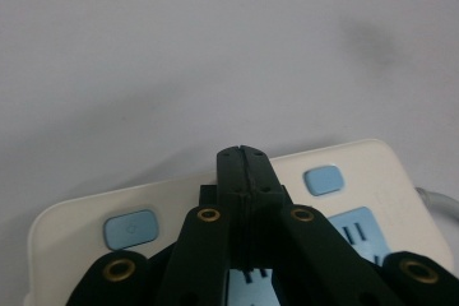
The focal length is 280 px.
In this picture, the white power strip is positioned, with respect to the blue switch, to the right.
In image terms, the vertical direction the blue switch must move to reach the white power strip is up.
